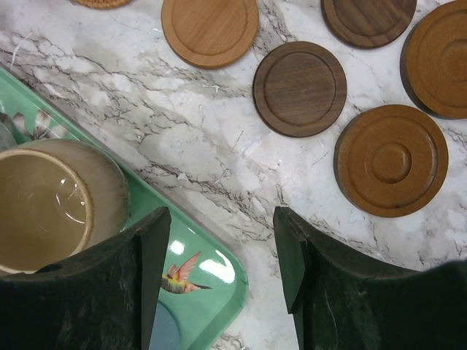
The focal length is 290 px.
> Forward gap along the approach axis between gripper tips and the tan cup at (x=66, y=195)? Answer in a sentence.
The forward distance from the fingertips along the tool axis to the tan cup at (x=66, y=195) is 7.4 cm.
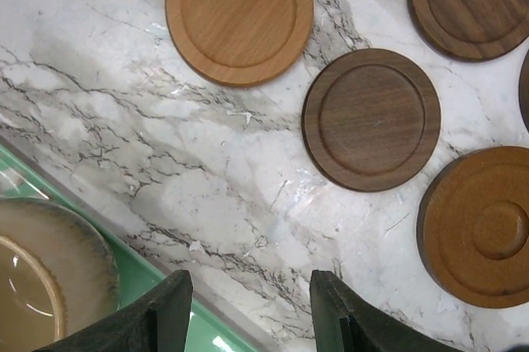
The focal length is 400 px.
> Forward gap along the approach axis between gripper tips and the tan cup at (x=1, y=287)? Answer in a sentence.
The forward distance from the fingertips along the tool axis to the tan cup at (x=1, y=287) is 4.3 cm.
